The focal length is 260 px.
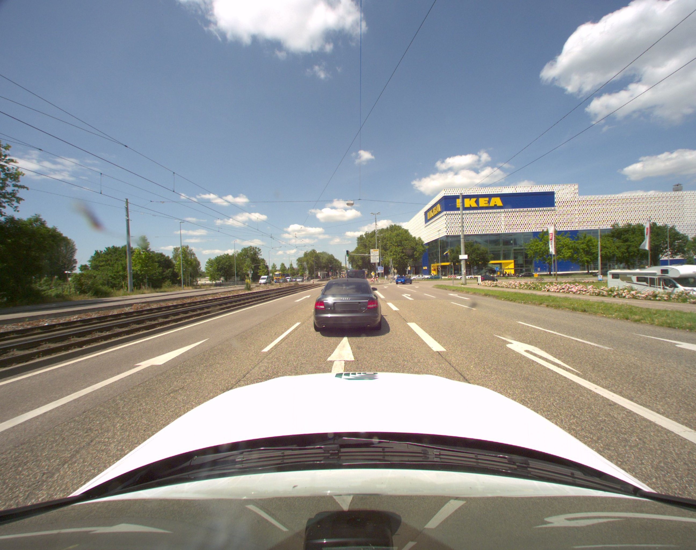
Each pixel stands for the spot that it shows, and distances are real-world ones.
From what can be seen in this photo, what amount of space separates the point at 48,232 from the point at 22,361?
26292mm

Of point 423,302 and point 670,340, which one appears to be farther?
point 423,302

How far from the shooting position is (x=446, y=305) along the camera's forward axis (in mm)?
12640

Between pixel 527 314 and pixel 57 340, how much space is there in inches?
581

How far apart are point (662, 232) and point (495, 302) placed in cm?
10340

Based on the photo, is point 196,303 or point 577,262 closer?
point 196,303

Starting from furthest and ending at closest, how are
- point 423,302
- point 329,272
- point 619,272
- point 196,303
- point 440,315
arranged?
point 329,272 → point 619,272 → point 196,303 → point 423,302 → point 440,315

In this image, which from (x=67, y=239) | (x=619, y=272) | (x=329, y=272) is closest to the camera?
(x=67, y=239)

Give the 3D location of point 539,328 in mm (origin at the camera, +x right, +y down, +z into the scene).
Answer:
(4969, 1460, 6947)

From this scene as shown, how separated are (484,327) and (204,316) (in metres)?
11.1

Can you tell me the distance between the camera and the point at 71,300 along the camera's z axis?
24.7 metres

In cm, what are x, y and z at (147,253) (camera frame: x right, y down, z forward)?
(-2970, -278, 3755)

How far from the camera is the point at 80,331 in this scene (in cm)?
856

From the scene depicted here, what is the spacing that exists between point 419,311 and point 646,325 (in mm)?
6309

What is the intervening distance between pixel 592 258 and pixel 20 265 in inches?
4518

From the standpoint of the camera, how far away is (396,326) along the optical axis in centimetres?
762

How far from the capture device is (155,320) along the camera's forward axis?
35.7 feet

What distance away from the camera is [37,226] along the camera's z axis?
890 inches

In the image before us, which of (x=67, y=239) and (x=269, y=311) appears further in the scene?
(x=67, y=239)

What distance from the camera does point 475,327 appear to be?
23.9 ft

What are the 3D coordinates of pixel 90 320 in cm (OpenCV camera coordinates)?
(-1137, 202, 1129)

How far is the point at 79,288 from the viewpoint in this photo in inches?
1057

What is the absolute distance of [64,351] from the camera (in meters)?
6.08
